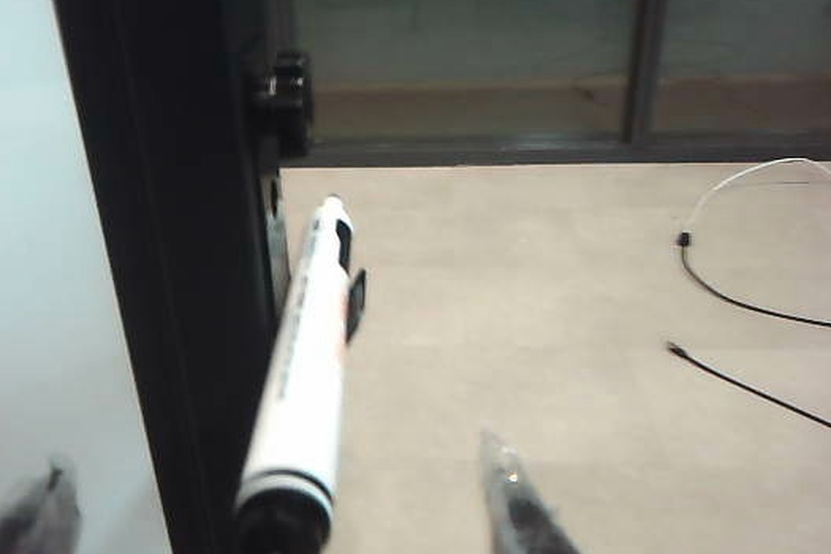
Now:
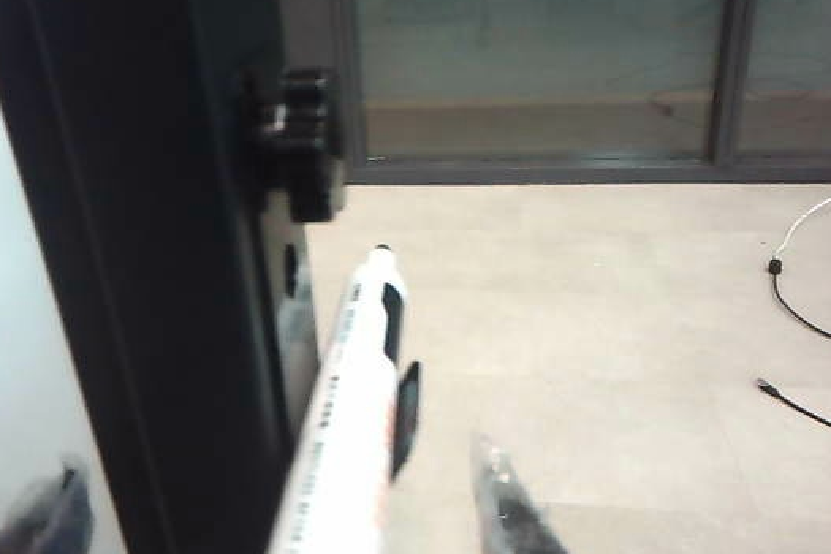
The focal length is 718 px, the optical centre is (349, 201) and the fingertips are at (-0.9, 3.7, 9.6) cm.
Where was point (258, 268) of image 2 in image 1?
[257, 192]
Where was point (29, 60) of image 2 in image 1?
[103, 44]
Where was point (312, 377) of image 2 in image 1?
[288, 283]
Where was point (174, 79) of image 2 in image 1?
[207, 59]
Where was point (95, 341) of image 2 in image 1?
[137, 252]
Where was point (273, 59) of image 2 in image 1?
[263, 45]
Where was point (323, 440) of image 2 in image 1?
[300, 314]
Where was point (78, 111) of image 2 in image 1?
[140, 80]
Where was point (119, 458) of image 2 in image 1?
[147, 359]
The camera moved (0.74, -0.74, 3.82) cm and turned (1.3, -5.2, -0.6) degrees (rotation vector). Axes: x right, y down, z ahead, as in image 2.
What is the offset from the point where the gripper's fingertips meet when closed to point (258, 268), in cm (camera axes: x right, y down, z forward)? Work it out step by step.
Same point in image 1: (257, 192)
Lens distortion: small
With the camera's turn undone = (257, 192) rotated by (-1.3, 5.2, 0.6) degrees = (323, 208)
Parallax in x = 323 − 258 = 65 px
Pixels from centre = 323 − 349 = -26 px
Depth = (focal length × move right − pixels from centre × move ahead) ÷ parallax = (718 × 0.74 − (-26) × 3.82) ÷ 65 = (531.32 − (-99.32)) ÷ 65 = 630.64 ÷ 65 = 9.7 cm
Right of the camera = (x − centre x) × depth ÷ focal length = (258 − 349) × 9.7 ÷ 718 = -1.2 cm
Down from the camera = (y − centre y) × depth ÷ focal length = (268 − 201) × 9.7 ÷ 718 = 0.9 cm
Offset = (right, down, depth) − fingertips = (-1.2, 0.9, 9.7) − (-0.9, 3.7, 9.6) = (-0.3, -2.8, 0.1) cm
Between the fingers? no
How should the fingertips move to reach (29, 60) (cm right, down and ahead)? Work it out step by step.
Same point in image 1: (103, 44)
Lens distortion: small
With the camera's turn undone = (103, 44) rotated by (-1.3, 5.2, 0.6) degrees = (176, 63)
Parallax in x = 176 − 29 = 147 px
Pixels from centre = 176 − 349 = -173 px
Depth = (focal length × move right − pixels from centre × move ahead) ÷ parallax = (718 × 0.74 − (-173) × 3.82) ÷ 147 = (531.32 − (-660.86)) ÷ 147 = 1192.18 ÷ 147 = 8.1 cm
Right of the camera = (x − centre x) × depth ÷ focal length = (29 − 349) × 8.1 ÷ 718 = -3.6 cm
Down from the camera = (y − centre y) × depth ÷ focal length = (60 − 201) × 8.1 ÷ 718 = -1.6 cm
Offset = (right, down, depth) − fingertips = (-3.6, -1.6, 8.1) − (-0.9, 3.7, 9.6) = (-2.7, -5.3, -1.5) cm
Between the fingers? no
